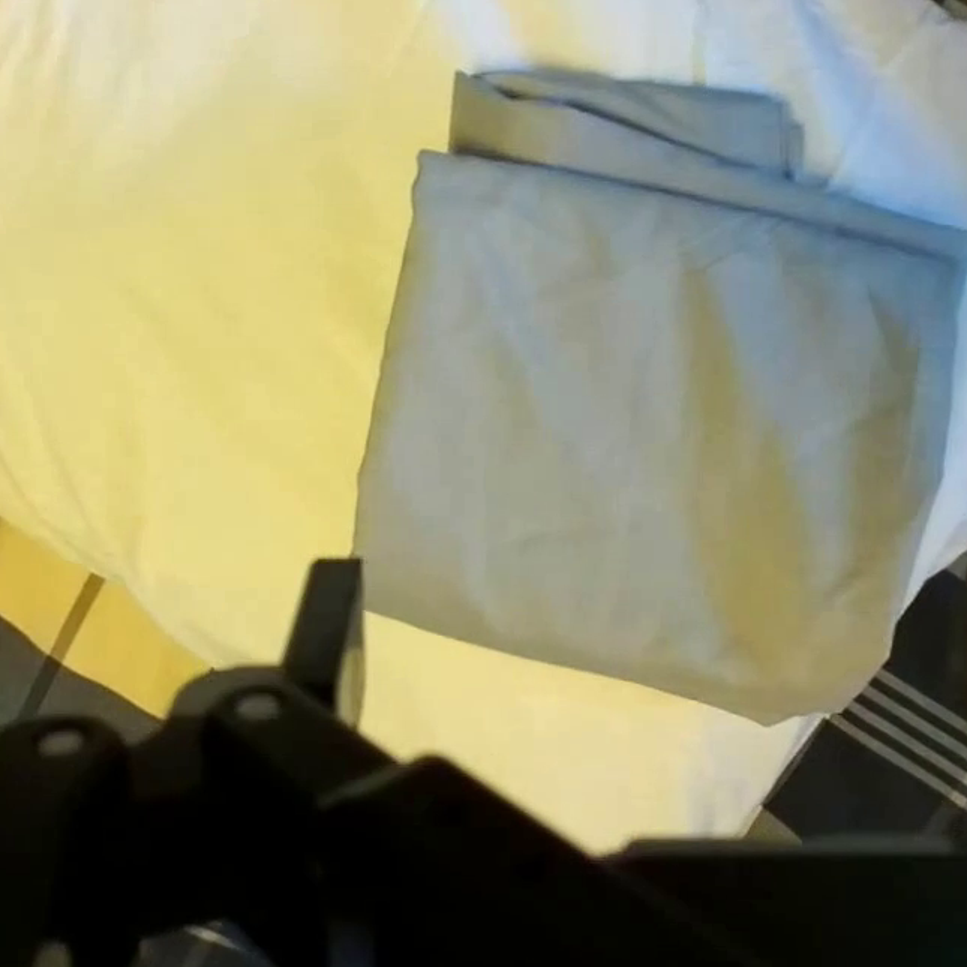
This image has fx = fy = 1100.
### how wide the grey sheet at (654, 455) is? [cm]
Roughly 20.6 cm

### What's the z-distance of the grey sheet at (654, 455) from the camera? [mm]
Roughly 404 mm

